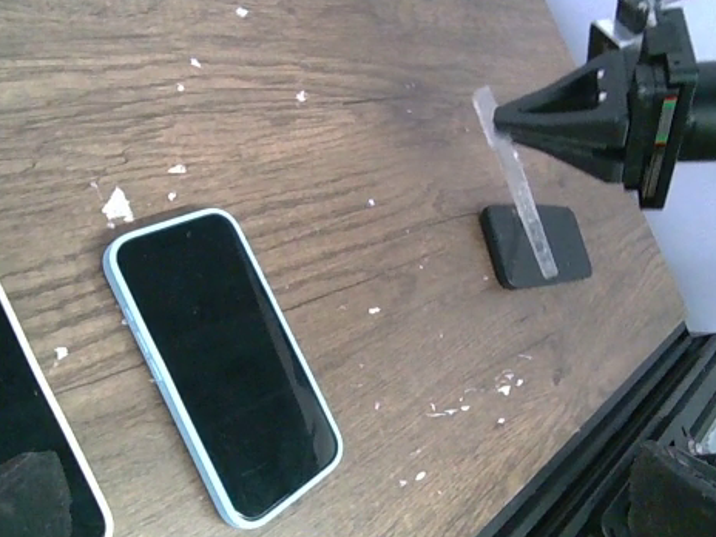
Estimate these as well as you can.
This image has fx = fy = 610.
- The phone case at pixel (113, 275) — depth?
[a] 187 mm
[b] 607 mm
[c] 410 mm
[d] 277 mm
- [d]
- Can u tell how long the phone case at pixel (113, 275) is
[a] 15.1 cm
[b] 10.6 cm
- [a]
